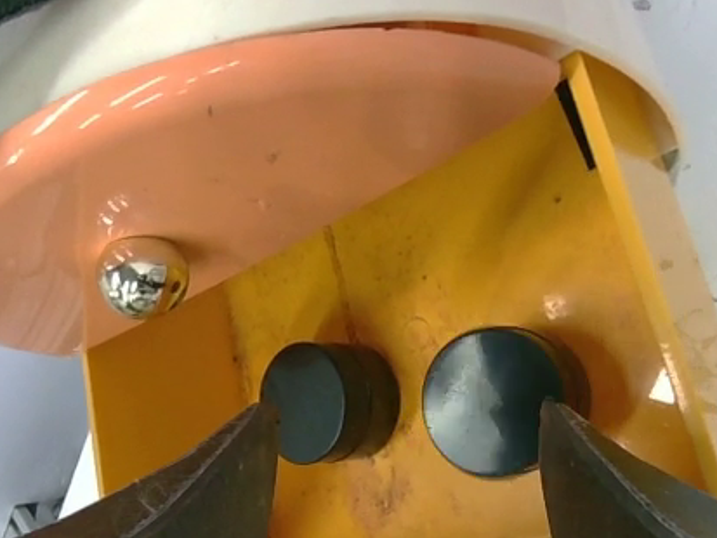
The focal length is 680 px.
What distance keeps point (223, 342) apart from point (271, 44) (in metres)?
0.212

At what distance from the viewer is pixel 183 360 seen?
0.301 metres

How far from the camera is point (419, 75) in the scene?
137 millimetres

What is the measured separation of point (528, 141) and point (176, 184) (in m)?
0.131

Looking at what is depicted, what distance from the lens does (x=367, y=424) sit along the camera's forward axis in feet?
0.809

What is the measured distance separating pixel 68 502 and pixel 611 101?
58.9cm

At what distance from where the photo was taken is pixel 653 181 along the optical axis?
171 mm

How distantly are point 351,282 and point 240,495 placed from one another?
0.172 metres

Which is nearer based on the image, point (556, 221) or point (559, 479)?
point (559, 479)

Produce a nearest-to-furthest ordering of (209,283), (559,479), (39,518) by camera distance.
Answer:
(559,479) < (209,283) < (39,518)

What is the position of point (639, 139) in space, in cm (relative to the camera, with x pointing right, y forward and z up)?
(7.3, 17.4, 3.4)

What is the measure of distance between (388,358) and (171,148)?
0.144m

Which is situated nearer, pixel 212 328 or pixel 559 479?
pixel 559 479

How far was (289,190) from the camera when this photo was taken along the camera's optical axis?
0.546 feet

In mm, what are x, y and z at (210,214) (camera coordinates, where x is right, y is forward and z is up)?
(-36, 173, 13)

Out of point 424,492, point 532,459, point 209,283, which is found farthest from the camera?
point 424,492

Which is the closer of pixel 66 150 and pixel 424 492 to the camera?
pixel 66 150

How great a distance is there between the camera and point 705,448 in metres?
0.122

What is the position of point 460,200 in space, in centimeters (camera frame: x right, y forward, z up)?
(3.8, 25.4, 2.5)

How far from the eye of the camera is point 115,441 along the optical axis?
26.3cm

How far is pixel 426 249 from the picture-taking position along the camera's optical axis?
0.261 meters

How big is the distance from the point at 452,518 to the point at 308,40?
6.97 inches

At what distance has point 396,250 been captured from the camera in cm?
27.0
